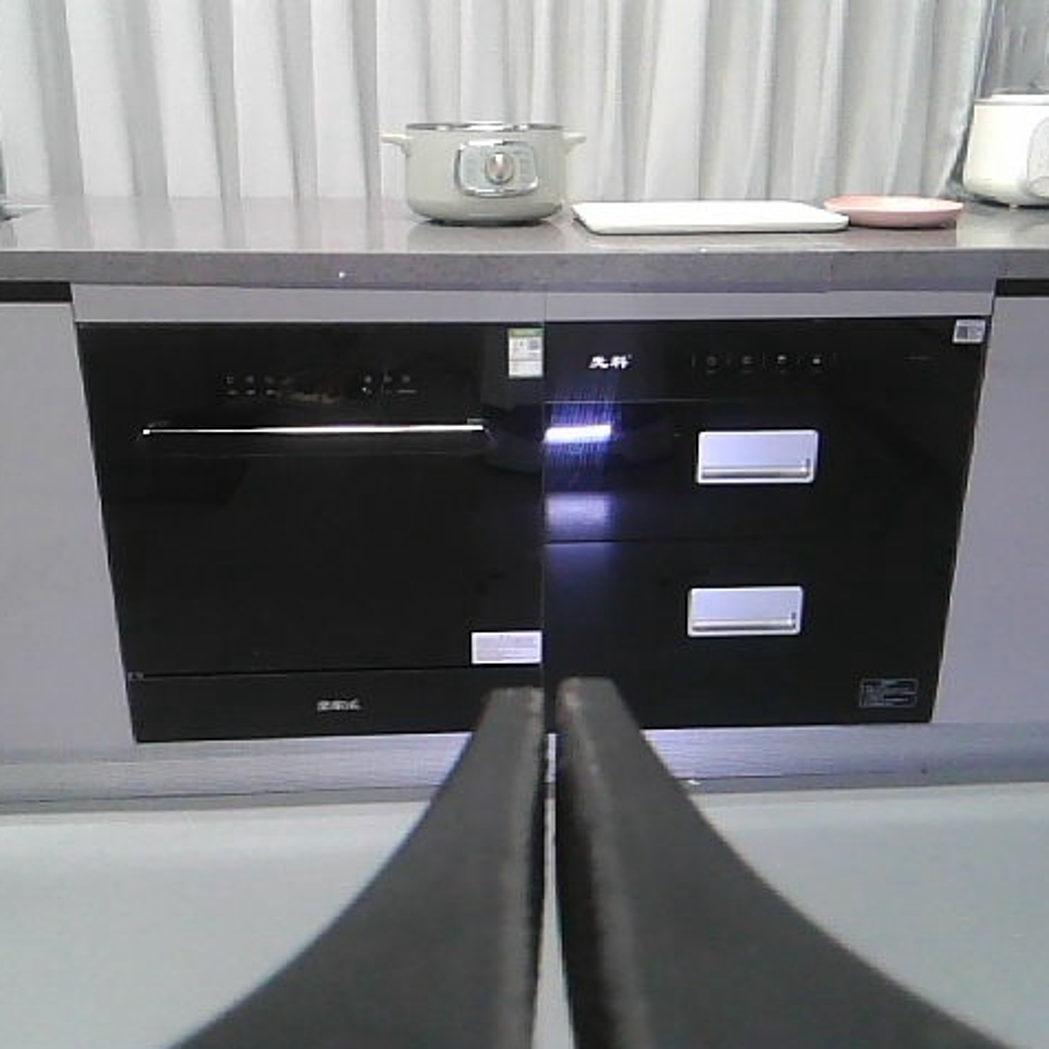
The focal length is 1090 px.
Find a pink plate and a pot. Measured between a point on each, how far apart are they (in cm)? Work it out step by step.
Pink plate: at (869, 210), depth ≈ 158.2 cm
Pot: at (472, 170), depth ≈ 152.7 cm
Difference in the image plane ≈ 57.0 cm
Depth difference = 158.2 - 152.7 = 5.5 cm
Distance = √(difference in the image plane² + depth difference²) = √(57.0² + 5.5²) = 57.3 cm
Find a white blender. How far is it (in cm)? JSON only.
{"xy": [1041, 144], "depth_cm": 176.6}
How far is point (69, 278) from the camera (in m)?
1.345
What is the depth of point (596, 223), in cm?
152.3
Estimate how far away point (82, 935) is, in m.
1.378
